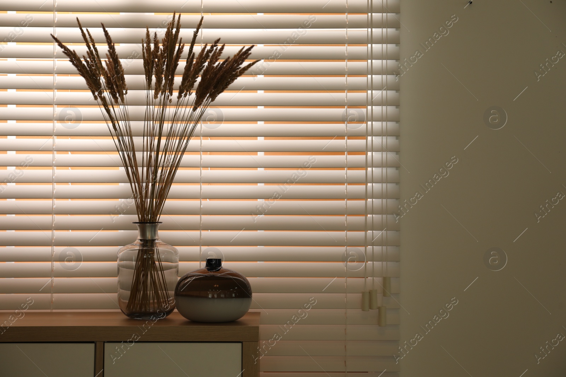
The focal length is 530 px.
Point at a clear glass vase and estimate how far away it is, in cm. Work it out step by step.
Pixel: (147, 275)
Endpoints: (145, 318), (149, 223)
Size in the image = √((149 - 145)² + (318 - 223)²) = 95 px
Physical size ≈ 23.7 cm
Depth = focal length · physical size / size in the image = 530 · 23.7 / 95 = 132.2 cm
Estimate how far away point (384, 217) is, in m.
1.50
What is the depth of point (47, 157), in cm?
151.7
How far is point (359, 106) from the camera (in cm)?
152.0
